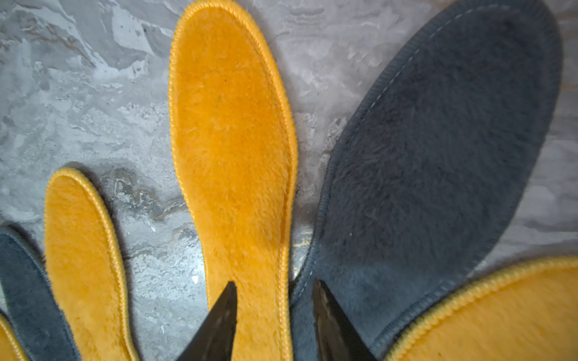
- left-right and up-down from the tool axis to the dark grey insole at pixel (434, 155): Right by 7 cm / up by 5 cm.
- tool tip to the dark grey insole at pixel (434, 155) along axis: 3 cm.
